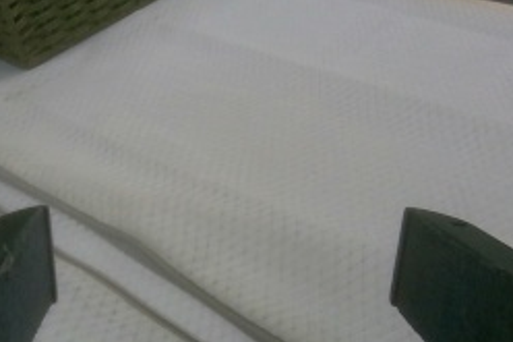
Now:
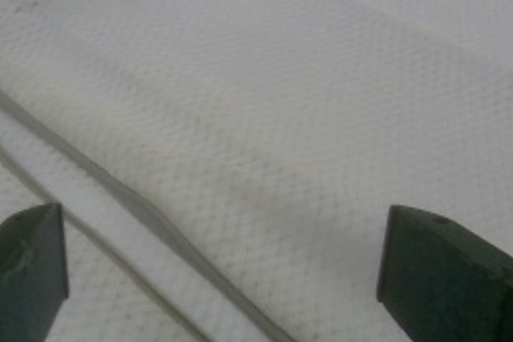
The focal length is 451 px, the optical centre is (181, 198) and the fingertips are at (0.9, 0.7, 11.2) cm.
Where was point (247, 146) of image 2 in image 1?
[208, 182]
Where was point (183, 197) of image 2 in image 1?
[159, 229]
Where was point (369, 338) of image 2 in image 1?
[348, 331]
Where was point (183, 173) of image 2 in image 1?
[157, 209]
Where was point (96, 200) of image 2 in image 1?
[87, 242]
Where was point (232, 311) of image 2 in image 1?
[210, 314]
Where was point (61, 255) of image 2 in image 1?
[47, 261]
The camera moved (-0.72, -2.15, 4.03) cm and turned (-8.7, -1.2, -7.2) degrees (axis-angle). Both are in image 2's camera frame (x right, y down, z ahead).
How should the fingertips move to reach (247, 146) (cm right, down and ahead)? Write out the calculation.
In image 1: (208, 182)
Lens distortion: small
Without the rotation = (208, 182) rotated by (8.7, 1.2, 7.2) degrees = (224, 117)
Parallax in y = 117 - 146 = -29 px
Pixels from centre = 117 - 198 = -81 px
Depth = (focal length * move down - pixels from centre * move ahead) / parallax = (451 * (-2.15) - (-81) * 4.03) / (-29) = (-969.65 - (-326.43)) / (-29) = -643.22 / (-29) = 22.2 cm
Right of the camera = (x - centre x) * depth / focal length = (247 - 181) * 22.2 / 451 = 3.2 cm
Down from the camera = (y - centre y) * depth / focal length = (146 - 198) * 22.2 / 451 = -2.6 cm
Offset = (right, down, depth) - fingertips = (3.2, -2.6, 22.2) - (0.9, 0.7, 11.2) = (2.3, -3.3, 11.0) cm
Between the fingers? no
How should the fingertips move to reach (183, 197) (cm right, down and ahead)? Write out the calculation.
In image 1: (159, 229)
Lens distortion: small
Without the rotation = (159, 229) rotated by (8.7, 1.2, 7.2) degrees = (169, 158)
Parallax in y = 158 - 197 = -39 px
Pixels from centre = 158 - 198 = -40 px
Depth = (focal length * move down - pixels from centre * move ahead) / parallax = (451 * (-2.15) - (-40) * 4.03) / (-39) = (-969.65 - (-161.2)) / (-39) = -808.45 / (-39) = 20.7 cm
Right of the camera = (x - centre x) * depth / focal length = (183 - 181) * 20.7 / 451 = 0.1 cm
Down from the camera = (y - centre y) * depth / focal length = (197 - 198) * 20.7 / 451 = 0.0 cm
Offset = (right, down, depth) - fingertips = (0.1, 0.0, 20.7) - (0.9, 0.7, 11.2) = (-0.8, -0.7, 9.5) cm
Between the fingers? no
